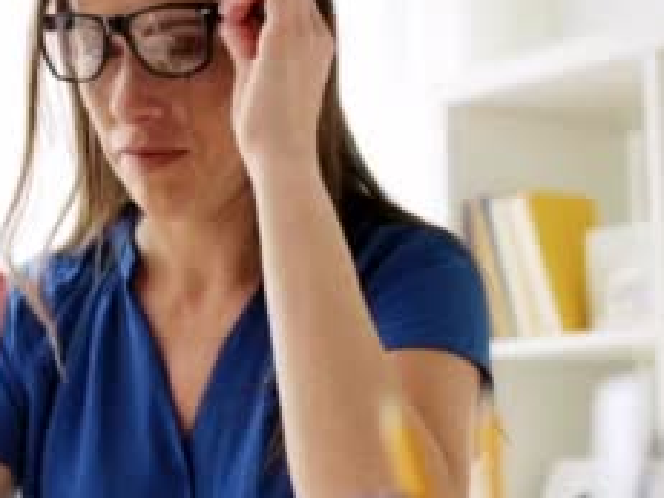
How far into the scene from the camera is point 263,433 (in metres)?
1.42

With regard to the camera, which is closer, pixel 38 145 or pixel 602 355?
pixel 38 145

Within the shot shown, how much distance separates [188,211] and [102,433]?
0.72ft

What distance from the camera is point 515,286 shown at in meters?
2.85

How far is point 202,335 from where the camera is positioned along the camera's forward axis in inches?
61.0

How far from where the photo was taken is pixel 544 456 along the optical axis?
293cm

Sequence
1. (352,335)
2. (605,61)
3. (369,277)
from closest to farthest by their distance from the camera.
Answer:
(352,335)
(369,277)
(605,61)

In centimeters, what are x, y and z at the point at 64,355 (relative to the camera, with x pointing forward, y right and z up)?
(156, -26, -10)

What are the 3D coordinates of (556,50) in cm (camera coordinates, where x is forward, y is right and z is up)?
(277, 36, 32)

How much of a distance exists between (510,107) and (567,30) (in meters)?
0.37

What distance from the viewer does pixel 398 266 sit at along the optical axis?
56.9 inches

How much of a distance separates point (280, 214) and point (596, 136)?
2.00 meters

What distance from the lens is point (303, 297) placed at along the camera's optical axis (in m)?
1.20

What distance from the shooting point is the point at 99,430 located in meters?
1.50

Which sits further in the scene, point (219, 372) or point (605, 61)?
point (605, 61)

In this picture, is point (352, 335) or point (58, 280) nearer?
point (352, 335)

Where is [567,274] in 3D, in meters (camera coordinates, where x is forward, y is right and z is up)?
(2.84, 0.39, -0.04)

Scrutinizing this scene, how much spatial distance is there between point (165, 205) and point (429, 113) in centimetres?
157

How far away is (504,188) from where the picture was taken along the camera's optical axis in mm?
2956

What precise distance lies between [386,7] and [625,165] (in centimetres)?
61

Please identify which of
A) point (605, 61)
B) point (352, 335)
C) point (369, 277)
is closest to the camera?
point (352, 335)

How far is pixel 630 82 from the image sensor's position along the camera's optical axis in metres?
2.79

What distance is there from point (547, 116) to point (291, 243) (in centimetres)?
188
